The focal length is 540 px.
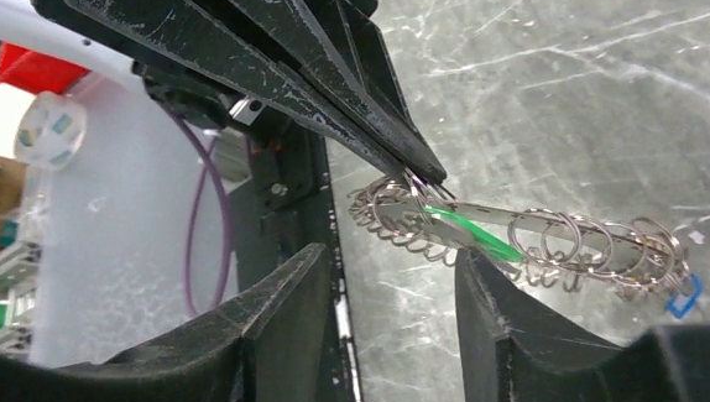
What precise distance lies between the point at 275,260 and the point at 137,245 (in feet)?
0.760

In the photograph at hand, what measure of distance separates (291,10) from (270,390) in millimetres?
116

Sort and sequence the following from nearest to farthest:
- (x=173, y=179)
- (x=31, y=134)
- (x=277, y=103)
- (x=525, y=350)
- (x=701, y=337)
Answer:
(x=701, y=337) → (x=525, y=350) → (x=277, y=103) → (x=173, y=179) → (x=31, y=134)

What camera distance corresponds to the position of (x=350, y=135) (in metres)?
0.176

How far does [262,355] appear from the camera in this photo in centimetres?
8.3

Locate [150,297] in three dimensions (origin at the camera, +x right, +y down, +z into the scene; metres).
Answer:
(-0.218, 0.103, 0.605)

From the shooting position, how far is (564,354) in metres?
0.071

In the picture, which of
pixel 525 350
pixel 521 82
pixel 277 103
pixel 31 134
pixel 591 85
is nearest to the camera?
pixel 525 350

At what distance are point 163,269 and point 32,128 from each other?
397mm

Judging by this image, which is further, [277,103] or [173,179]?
[173,179]

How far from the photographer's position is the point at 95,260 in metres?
0.697

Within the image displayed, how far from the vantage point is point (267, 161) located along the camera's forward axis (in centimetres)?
53.7

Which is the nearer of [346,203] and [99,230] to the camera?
[346,203]

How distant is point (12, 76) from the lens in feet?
2.881

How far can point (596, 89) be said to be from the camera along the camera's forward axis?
1.175ft

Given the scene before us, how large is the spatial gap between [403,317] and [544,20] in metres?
0.253

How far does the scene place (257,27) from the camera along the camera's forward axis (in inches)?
6.65

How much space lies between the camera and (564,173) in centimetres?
35.7

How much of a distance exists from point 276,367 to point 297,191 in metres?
0.415

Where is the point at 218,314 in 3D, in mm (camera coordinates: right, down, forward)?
(-24, 20, 98)

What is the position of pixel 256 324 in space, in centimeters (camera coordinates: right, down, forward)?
(-1.6, 2.0, 9.0)

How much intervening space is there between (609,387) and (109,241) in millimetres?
725
